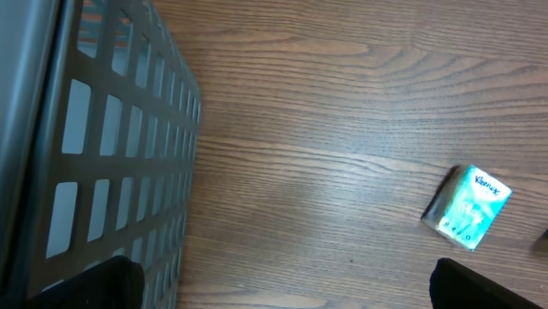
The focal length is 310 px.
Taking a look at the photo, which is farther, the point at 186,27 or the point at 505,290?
the point at 186,27

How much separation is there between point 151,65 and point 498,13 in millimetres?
373

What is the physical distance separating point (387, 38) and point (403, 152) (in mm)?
127

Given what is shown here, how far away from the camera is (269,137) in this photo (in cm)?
34.3

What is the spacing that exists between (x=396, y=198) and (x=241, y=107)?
0.648ft

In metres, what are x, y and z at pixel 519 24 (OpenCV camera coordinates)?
(0.273, -0.144, 0.333)

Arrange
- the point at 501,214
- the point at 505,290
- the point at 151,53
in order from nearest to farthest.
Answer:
1. the point at 505,290
2. the point at 151,53
3. the point at 501,214

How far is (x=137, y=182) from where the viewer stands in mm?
171

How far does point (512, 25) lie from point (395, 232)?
10.37 inches

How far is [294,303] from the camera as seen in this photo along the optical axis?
1.088 feet

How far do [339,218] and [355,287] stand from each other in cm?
7.6

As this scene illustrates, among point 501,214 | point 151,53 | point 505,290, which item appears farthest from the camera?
point 501,214

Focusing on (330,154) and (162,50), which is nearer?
(162,50)

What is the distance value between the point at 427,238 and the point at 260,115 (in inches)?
8.89

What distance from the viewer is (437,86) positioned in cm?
33.5

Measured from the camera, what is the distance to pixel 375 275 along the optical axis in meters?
0.328

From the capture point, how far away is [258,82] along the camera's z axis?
347 mm

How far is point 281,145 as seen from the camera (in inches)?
13.45

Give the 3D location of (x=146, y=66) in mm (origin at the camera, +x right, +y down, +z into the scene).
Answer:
(-68, -47, 169)

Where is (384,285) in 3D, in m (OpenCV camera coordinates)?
(0.120, 0.142, 0.327)

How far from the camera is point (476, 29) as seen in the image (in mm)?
336

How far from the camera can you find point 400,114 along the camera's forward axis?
0.336 metres

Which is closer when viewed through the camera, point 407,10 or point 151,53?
point 151,53
